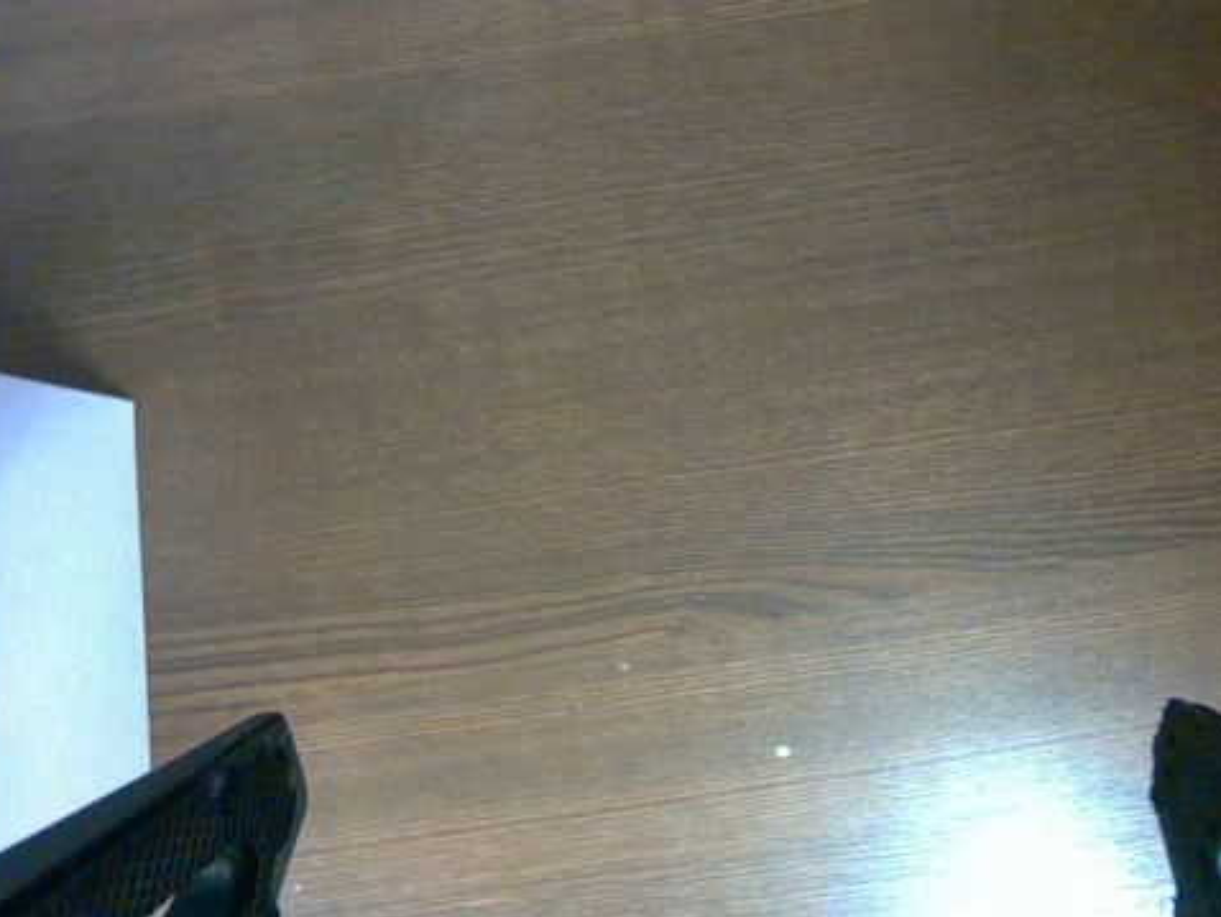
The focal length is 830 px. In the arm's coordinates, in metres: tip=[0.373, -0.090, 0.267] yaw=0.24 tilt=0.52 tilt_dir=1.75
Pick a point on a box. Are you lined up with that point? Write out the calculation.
Box: at (44, 435)
Going straight down, the gripper lands at: (679, 591)
Error right in the picture ≈ -0.243 m
Error up in the picture ≈ 0.062 m
Picture right, in the arm's axes = (cos(yaw), sin(yaw)) = (cos(0.24), sin(0.24)) = (0.971, 0.238)
Picture up, in the arm's axes = (-sin(yaw), cos(yaw)) = (-0.238, 0.971)
Move = error right × picture right + error up × picture up = -0.243 × (0.971, 0.238) + 0.062 × (-0.238, 0.971) = (-0.251, 0.002) m
New position = tip + move = (0.373, -0.090) + (-0.251, 0.002) = (0.122, -0.088) m
Distance to move = √((-0.251)² + 0.002²) = 0.251 m
Lined up (within 0.02 m)? 0.251 ≥ 0.02, so no
